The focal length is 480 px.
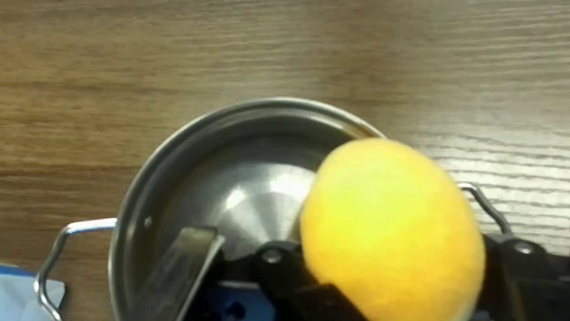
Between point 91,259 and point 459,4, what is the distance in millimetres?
190

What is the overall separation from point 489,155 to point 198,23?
0.477 ft

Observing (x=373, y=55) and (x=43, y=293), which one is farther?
(x=373, y=55)

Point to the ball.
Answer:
(391, 234)

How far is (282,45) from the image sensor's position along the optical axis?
0.218m

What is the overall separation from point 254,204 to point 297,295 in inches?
3.40

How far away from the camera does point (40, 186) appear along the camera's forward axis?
215 mm

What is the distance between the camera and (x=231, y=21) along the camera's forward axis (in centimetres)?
22.9

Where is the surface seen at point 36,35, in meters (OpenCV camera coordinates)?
(-0.125, -0.063, 0.249)

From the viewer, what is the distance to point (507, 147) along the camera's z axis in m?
0.181

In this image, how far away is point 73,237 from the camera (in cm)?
20.3

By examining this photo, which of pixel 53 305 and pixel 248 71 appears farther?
pixel 248 71

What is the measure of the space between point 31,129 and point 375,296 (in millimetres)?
185

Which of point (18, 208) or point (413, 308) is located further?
point (18, 208)

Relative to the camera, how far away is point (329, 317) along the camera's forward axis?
0.091 m

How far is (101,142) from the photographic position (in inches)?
8.57

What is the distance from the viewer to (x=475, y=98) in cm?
19.1

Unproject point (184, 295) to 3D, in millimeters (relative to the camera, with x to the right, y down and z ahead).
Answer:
(-22, 30, 106)
